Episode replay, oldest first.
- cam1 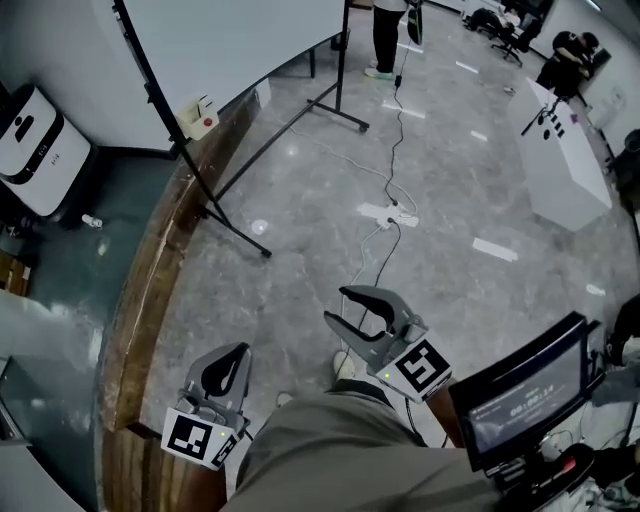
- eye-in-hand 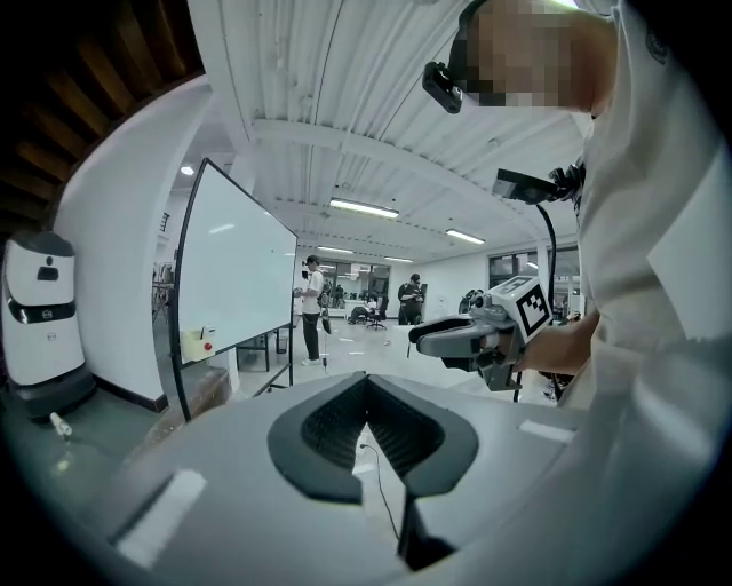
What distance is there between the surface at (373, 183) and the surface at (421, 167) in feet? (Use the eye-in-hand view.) 3.0 feet
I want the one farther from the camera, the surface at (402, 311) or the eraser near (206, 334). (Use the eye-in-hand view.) The surface at (402, 311)
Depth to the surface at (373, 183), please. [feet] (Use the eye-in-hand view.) 8.3 feet
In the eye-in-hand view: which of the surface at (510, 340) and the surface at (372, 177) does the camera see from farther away The surface at (372, 177)
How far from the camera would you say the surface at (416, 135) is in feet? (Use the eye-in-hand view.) 4.9 feet
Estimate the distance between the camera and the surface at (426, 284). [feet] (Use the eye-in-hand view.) 17.1 feet
